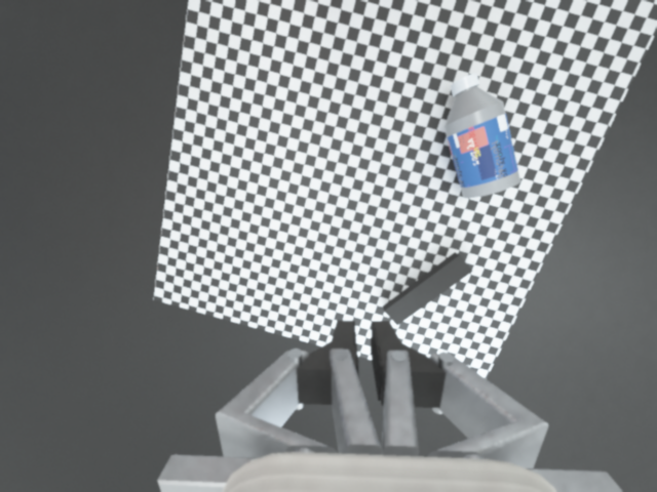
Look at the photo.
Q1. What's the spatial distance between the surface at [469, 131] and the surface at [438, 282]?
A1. 213 mm

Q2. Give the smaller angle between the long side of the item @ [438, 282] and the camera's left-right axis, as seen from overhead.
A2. 41 degrees

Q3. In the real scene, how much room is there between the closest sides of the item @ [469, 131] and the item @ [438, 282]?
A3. 85 mm

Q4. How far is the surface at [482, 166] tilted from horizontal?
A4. 29 degrees

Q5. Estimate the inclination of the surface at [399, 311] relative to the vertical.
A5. 90 degrees

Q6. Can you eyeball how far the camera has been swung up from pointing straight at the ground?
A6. 14 degrees

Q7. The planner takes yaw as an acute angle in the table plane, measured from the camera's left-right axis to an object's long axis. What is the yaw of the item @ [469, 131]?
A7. 69 degrees

